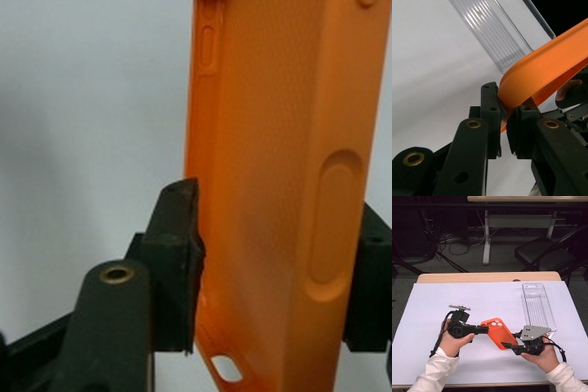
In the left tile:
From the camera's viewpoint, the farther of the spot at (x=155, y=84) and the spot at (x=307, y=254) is the spot at (x=155, y=84).
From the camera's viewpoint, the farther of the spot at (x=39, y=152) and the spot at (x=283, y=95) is the spot at (x=39, y=152).
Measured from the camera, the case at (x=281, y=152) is 0.072 meters away.
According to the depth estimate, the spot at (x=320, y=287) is 0.066 meters from the camera.
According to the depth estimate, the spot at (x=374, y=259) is 0.071 meters from the camera.
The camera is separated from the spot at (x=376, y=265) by 0.071 meters.
